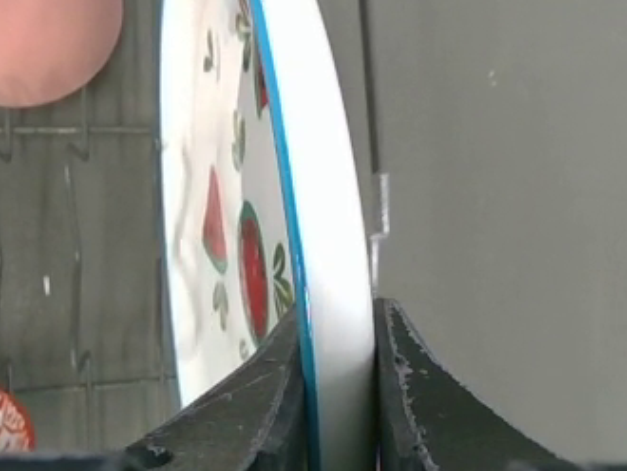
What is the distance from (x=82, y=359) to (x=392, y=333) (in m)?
0.253

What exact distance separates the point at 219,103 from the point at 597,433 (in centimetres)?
29.4

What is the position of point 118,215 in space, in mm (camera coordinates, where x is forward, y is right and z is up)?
(347, -88, 9)

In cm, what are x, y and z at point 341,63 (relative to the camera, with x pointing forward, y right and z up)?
(37.2, 1.4, 8.7)

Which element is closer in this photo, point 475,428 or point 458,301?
point 475,428

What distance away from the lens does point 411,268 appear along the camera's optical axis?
0.380m

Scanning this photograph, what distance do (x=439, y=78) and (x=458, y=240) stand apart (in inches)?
3.35

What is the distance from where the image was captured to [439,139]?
38.5 cm

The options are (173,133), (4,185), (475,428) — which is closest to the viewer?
(475,428)

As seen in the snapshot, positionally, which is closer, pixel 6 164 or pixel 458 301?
pixel 6 164

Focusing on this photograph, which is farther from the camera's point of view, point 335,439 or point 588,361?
point 588,361

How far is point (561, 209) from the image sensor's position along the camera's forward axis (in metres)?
0.401

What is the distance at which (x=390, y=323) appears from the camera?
4.95 inches

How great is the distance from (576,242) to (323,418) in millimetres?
331

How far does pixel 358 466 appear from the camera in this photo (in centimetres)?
10.8

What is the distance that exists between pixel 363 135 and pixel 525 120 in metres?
0.093

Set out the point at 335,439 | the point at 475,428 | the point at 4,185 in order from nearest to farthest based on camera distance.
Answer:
the point at 475,428 → the point at 335,439 → the point at 4,185

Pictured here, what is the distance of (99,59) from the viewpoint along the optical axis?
30.3 cm

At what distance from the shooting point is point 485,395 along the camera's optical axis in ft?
1.278

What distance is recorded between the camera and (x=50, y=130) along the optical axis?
0.339 meters

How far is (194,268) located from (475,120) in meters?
0.187

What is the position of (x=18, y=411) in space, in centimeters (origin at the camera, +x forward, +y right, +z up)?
(28.4, -10.9, -6.5)

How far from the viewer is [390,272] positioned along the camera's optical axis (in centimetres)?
37.7
